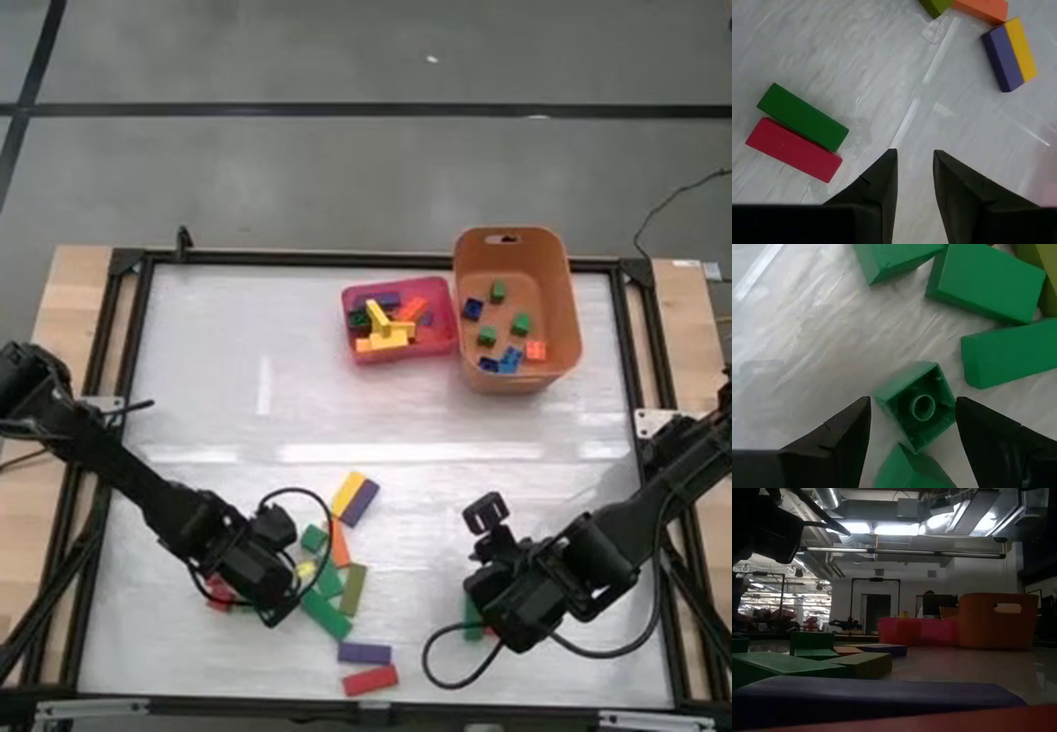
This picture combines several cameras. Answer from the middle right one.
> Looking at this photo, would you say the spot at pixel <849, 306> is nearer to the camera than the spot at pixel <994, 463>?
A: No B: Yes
A
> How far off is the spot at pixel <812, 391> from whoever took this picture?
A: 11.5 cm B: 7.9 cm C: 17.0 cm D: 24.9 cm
A
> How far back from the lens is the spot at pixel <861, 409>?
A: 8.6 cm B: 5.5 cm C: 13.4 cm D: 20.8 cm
A
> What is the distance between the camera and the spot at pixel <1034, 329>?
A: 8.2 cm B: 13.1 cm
B
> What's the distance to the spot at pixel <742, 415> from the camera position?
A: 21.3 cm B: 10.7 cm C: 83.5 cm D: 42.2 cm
B
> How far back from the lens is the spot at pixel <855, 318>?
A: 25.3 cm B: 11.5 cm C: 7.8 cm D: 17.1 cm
B
